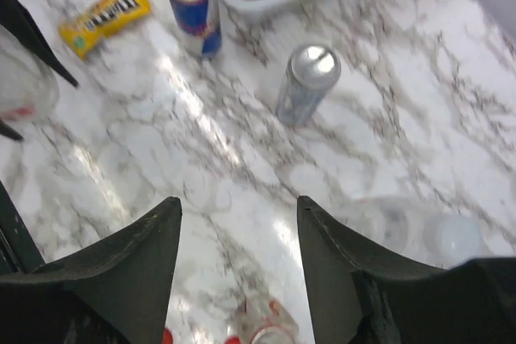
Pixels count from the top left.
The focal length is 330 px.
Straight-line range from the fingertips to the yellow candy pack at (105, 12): 41.2 cm.
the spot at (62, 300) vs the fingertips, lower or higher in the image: Lower.
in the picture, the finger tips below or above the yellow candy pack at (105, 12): Below.
